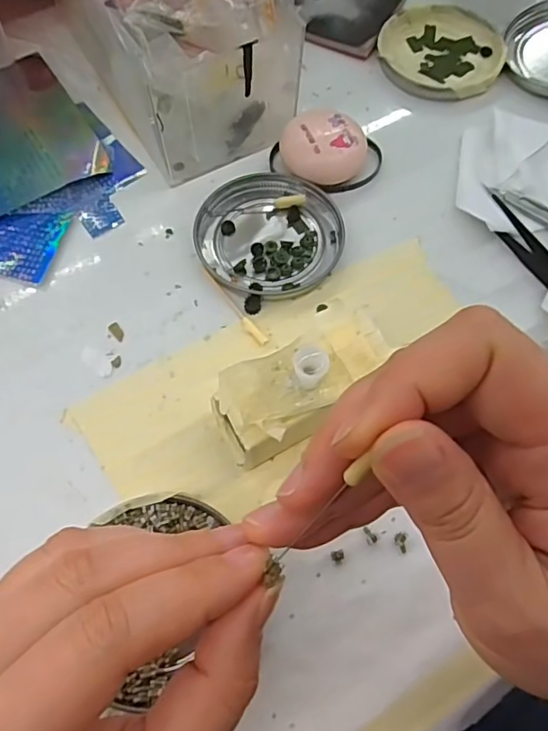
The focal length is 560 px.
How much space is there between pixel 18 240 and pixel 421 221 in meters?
0.22

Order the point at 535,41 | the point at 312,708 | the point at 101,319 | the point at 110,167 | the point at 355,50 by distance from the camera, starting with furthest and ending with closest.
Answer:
the point at 535,41, the point at 355,50, the point at 110,167, the point at 101,319, the point at 312,708

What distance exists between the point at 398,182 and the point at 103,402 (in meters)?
0.21

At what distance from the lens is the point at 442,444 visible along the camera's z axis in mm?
124

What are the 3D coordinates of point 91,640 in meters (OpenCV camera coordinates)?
(-0.039, 0.060, 0.121)

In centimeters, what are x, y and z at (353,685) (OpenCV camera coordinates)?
(3.2, 12.7, 22.2)

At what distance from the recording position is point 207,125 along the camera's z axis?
12.39 inches

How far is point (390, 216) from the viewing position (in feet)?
1.05

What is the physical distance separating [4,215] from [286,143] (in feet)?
0.53

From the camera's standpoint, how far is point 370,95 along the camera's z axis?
356mm

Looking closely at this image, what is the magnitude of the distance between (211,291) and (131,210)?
7.2 centimetres

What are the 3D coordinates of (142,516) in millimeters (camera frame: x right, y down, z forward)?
(-57, 66, 243)

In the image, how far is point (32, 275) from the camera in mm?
299

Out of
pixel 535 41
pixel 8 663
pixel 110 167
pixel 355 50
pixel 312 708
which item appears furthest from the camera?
pixel 535 41

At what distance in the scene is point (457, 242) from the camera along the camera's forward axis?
305mm

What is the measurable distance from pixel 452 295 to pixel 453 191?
6.8 centimetres

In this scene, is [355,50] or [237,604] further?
[355,50]

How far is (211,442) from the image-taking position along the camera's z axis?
0.26 m

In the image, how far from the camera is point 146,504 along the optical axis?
9.49 inches

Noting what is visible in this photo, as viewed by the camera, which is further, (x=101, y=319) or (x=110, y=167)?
(x=110, y=167)

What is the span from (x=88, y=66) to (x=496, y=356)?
0.36m

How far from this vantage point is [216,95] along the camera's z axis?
0.30 metres

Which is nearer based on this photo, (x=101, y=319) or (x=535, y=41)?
(x=101, y=319)
